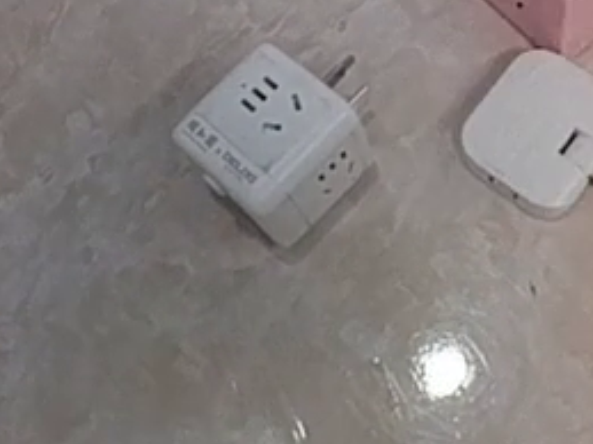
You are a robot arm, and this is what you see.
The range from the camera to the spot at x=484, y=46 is 0.368 m.
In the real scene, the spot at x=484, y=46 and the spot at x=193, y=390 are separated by 0.206 m, point to point.
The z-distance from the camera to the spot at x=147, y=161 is 0.389 m.
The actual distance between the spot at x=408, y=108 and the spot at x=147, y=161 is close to 0.127 m.
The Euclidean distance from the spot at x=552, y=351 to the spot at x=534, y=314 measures 0.017 m.
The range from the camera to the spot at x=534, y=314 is 0.325 m.
